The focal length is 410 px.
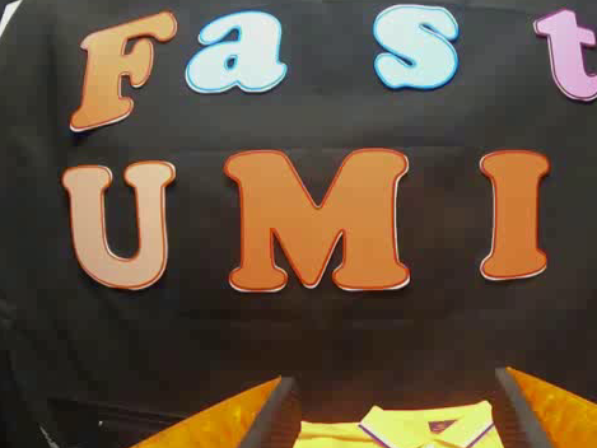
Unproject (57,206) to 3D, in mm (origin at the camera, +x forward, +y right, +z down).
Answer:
(889, -611, -38)

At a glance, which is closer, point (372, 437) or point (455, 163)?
point (372, 437)

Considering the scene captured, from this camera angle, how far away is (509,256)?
806 millimetres

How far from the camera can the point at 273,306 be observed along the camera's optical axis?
852 mm

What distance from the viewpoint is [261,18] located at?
84.0cm

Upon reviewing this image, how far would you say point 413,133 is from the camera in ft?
2.676

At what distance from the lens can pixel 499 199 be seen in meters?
0.805

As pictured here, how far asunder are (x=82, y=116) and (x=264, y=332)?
0.726 metres

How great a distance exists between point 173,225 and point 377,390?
0.604 meters

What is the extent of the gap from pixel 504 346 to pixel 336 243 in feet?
1.555

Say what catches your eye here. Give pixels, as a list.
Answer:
- orange bench (180, 433)

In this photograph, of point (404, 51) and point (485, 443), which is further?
point (404, 51)

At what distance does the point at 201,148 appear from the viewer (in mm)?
853

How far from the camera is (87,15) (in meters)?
0.878

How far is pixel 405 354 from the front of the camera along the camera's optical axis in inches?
32.82

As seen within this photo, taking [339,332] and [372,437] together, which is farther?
[339,332]

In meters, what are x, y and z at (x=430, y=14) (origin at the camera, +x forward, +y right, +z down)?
(0.806, 0.284, -0.566)

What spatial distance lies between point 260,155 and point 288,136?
2.89 inches
